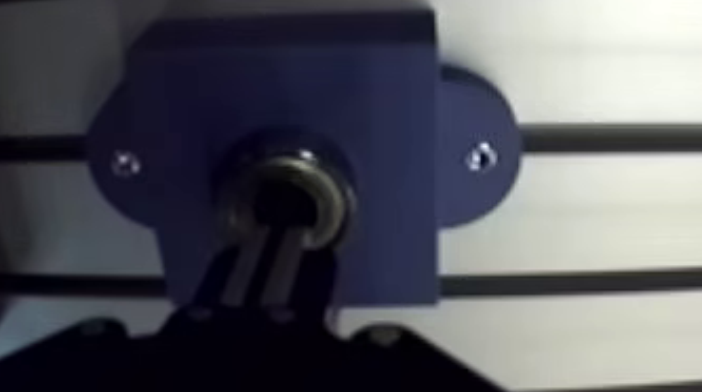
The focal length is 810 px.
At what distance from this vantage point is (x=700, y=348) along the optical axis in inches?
9.92

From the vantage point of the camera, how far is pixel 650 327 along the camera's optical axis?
0.815 ft

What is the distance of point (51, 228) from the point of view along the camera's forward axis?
0.244m

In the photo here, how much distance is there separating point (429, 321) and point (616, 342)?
6.3 centimetres

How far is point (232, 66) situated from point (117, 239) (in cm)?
8.4

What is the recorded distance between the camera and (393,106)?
0.190 meters

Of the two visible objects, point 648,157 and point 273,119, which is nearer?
point 273,119

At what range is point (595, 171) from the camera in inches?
8.70

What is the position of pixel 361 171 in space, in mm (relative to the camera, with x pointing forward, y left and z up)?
(197, -3, 6)

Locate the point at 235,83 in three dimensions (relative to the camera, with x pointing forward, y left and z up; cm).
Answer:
(19.0, 2.8, 2.7)

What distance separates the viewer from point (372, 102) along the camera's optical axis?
189 mm

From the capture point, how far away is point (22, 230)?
24.5cm

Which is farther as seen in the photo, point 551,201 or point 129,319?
point 129,319

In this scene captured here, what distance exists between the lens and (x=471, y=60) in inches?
8.14

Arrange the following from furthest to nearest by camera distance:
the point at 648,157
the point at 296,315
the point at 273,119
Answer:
the point at 648,157
the point at 273,119
the point at 296,315

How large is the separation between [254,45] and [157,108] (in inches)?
1.14

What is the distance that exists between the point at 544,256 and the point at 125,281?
5.26 inches

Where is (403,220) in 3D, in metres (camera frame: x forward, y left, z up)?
(0.204, -0.013, -0.006)

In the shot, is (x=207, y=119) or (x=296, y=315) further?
(x=207, y=119)

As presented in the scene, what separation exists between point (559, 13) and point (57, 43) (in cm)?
13.6

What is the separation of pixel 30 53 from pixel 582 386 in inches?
8.10

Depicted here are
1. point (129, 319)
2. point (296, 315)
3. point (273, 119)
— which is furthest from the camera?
point (129, 319)

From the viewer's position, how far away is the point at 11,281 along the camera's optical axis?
0.855ft
